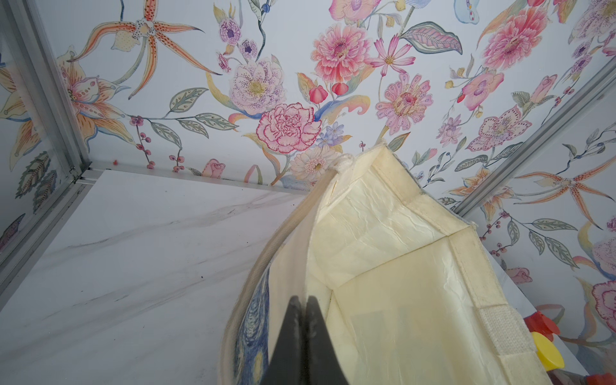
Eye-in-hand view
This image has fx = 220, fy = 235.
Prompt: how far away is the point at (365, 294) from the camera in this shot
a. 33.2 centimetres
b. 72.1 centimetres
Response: a

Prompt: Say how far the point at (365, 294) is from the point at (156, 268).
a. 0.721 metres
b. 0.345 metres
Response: b

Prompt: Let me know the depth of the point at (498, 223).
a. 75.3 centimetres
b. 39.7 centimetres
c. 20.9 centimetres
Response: a

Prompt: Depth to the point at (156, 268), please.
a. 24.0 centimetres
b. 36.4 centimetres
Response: b

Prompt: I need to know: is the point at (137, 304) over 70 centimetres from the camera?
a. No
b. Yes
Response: a

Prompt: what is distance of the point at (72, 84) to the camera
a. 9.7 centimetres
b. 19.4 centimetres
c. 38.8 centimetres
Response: c

